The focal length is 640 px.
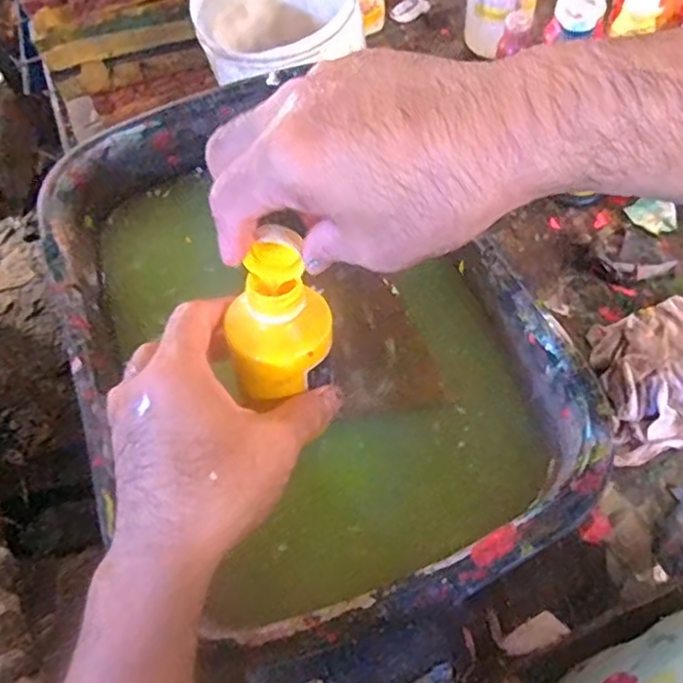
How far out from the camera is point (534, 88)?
226 mm

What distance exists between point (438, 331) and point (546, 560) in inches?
8.02

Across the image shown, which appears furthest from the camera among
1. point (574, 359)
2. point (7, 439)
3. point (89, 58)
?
point (7, 439)

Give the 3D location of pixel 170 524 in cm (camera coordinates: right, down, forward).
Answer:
(-7.7, 8.3, 29.5)

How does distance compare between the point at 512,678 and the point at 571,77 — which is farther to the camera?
the point at 512,678

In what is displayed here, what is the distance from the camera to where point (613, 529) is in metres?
0.517

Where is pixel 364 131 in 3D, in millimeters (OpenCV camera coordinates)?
(9, -77, 236)

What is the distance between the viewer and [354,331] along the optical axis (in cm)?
52.4

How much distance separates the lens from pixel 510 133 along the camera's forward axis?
0.227 meters

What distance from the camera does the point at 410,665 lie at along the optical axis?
0.494 meters

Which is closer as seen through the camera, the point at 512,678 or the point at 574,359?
the point at 574,359

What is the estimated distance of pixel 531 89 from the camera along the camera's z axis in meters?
0.226

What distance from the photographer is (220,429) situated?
31.4cm

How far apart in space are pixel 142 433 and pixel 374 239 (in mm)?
149

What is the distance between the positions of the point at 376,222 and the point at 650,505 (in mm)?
408

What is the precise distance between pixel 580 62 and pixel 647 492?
1.362 feet

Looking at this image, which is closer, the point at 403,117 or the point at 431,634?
the point at 403,117

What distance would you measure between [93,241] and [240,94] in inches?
7.44

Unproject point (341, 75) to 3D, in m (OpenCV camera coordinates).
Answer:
(0.000, -0.105, 0.254)

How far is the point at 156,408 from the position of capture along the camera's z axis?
0.316 metres

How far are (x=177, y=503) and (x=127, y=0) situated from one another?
62.7cm

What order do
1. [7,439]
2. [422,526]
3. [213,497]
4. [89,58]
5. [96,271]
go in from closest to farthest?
[213,497], [422,526], [96,271], [89,58], [7,439]

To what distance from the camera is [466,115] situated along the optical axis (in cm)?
23.2
